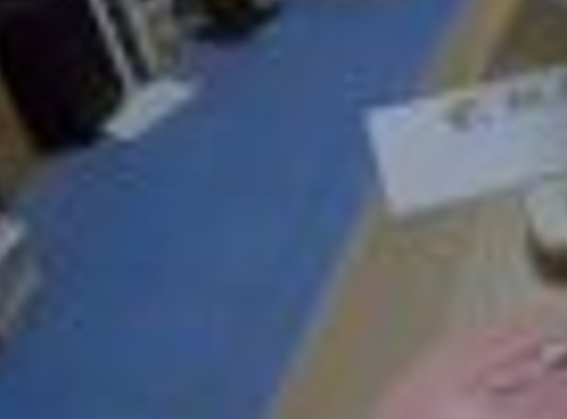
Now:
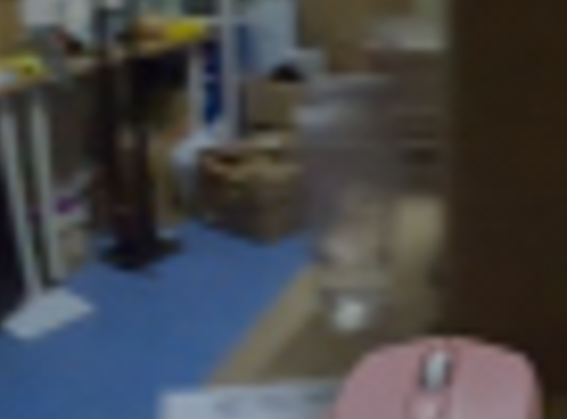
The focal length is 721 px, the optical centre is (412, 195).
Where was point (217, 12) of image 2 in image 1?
out of view
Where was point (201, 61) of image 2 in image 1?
out of view
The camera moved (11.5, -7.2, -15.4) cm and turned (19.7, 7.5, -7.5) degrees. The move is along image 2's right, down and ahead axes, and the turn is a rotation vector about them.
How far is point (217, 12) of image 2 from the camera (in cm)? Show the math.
In image 1: out of view, so can't triangulate
Depth ~ 328.2 cm
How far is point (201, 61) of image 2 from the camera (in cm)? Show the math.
In image 1: out of view, so can't triangulate
Depth ~ 321.1 cm
